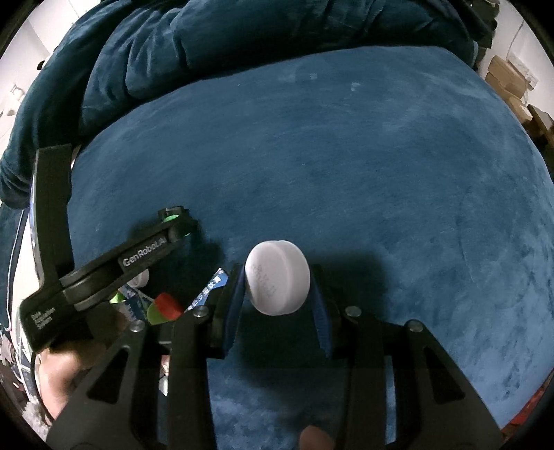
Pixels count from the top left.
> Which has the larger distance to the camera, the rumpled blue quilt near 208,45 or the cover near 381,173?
The rumpled blue quilt.
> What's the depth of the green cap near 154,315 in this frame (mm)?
About 153 mm.
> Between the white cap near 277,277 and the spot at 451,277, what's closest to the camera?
The white cap near 277,277.
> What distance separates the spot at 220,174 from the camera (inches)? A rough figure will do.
About 9 in.
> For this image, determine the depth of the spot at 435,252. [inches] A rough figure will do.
About 6 in.
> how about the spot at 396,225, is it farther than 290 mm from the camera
Nope.
